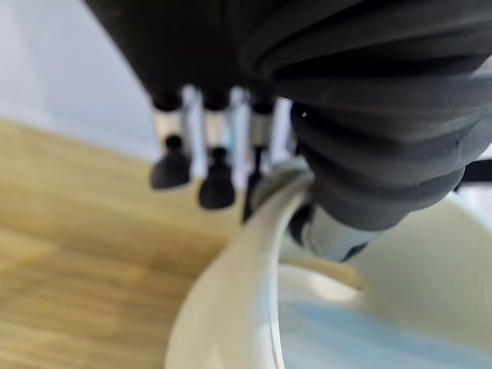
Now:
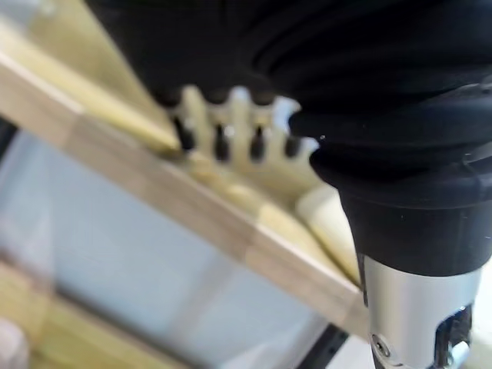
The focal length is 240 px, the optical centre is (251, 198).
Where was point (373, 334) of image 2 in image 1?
moved
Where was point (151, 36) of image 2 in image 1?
on the gripper
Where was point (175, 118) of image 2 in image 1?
on the gripper
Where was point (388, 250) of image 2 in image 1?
on the gripper
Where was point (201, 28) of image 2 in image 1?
on the gripper
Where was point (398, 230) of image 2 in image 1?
on the gripper
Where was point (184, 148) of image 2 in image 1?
moved
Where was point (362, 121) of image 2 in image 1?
on the gripper
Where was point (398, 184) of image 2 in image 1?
on the gripper
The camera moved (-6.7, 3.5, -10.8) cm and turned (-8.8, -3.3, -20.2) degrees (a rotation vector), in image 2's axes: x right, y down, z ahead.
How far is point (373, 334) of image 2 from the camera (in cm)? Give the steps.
Same point in image 1: it moved, so can't triangulate
Depth ≈ 10.9 cm
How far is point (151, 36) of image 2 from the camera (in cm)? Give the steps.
Same point in image 1: it moves with the camera, so can't triangulate
Depth ≈ 7.4 cm
